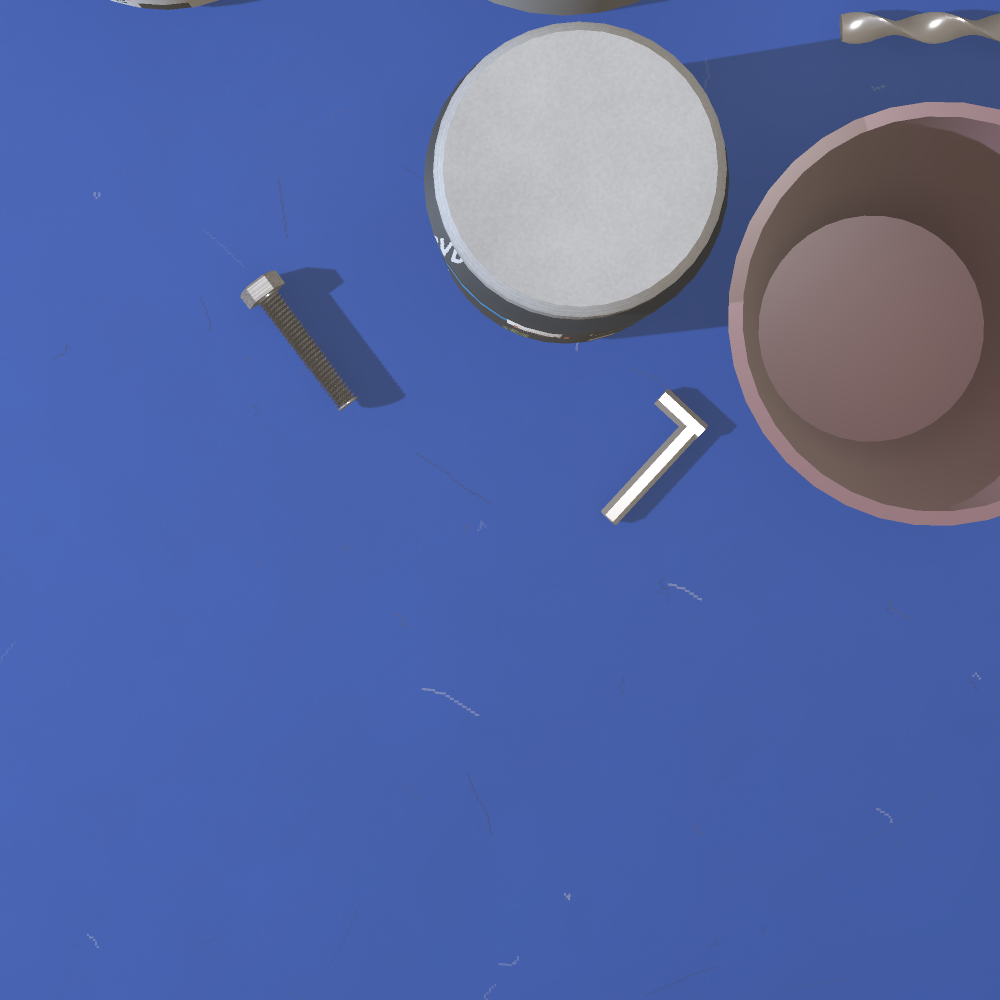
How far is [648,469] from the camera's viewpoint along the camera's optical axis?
48.7cm

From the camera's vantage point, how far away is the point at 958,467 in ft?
1.462

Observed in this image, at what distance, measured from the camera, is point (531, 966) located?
0.497 metres

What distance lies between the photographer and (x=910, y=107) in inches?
16.07

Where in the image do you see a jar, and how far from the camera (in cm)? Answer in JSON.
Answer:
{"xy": [575, 181], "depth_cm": 39.3}

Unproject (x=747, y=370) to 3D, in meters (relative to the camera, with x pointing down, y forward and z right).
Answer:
(-0.027, 0.411, 0.051)

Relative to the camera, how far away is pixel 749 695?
1.621 feet

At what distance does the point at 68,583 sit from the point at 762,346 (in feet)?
0.594

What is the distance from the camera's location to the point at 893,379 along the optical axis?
19.15 inches

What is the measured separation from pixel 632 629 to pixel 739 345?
4.17 inches

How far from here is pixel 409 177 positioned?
1.601ft

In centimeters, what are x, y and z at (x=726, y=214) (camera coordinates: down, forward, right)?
(-7.0, 48.9, 5.6)

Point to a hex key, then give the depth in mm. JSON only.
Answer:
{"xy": [660, 457], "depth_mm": 487}

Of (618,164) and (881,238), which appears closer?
(618,164)

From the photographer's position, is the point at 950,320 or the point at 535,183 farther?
the point at 950,320

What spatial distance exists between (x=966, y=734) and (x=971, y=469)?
0.280ft

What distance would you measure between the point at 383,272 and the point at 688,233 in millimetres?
116

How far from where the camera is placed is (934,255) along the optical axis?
19.09 inches

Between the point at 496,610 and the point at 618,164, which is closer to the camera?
the point at 618,164
